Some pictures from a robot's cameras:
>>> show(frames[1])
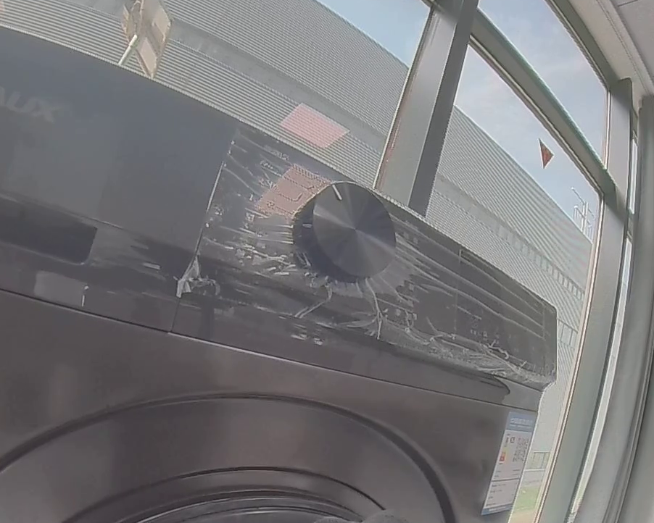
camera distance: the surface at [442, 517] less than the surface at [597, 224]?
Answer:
Yes.
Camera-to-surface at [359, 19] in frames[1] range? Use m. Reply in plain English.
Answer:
The depth of the surface at [359, 19] in frames[1] is 1.135 m.
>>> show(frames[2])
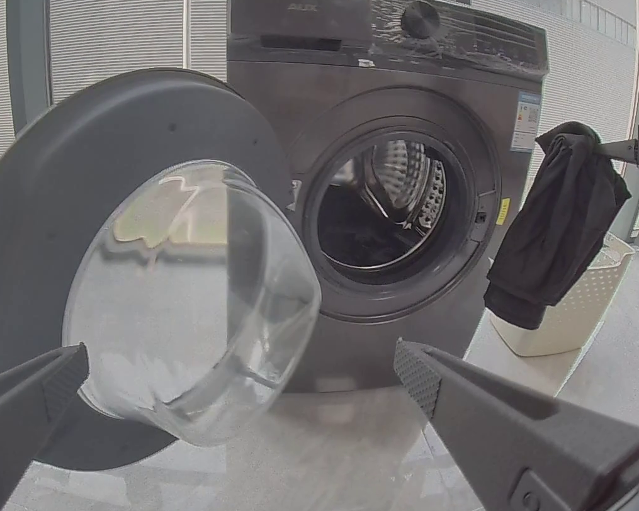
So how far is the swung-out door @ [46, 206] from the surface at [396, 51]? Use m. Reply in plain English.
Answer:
A straight line from the swung-out door @ [46, 206] to the surface at [396, 51] would be 0.496 m long.
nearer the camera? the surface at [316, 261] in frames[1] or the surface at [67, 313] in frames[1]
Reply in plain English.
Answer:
Of the two, the surface at [316, 261] in frames[1] and the surface at [67, 313] in frames[1], the one nearest the camera is the surface at [67, 313] in frames[1].
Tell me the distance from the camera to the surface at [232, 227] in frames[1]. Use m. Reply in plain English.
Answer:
The surface at [232, 227] in frames[1] sits 0.199 m from the camera.
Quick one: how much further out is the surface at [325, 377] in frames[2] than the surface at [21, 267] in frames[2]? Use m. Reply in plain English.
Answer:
The depth of the surface at [325, 377] in frames[2] exceeds that of the surface at [21, 267] in frames[2] by 0.607 m.
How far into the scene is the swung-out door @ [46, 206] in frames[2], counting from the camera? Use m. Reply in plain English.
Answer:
The swung-out door @ [46, 206] in frames[2] sits 0.160 m from the camera.
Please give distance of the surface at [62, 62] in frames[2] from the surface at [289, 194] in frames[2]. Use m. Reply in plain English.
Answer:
The straight-line distance between the surface at [62, 62] in frames[2] and the surface at [289, 194] in frames[2] is 1.092 m.
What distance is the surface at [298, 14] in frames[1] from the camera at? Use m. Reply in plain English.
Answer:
From where the picture was taken, the surface at [298, 14] in frames[1] is about 1.032 m away.
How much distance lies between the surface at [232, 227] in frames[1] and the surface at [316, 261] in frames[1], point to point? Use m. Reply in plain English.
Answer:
The surface at [232, 227] in frames[1] and the surface at [316, 261] in frames[1] are 0.051 m apart.
